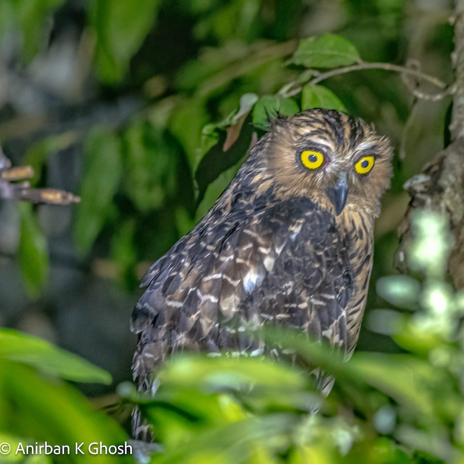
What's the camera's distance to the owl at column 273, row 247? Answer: Roughly 92.6 cm.
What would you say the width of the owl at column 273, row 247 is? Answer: Roughly 18.8 cm.
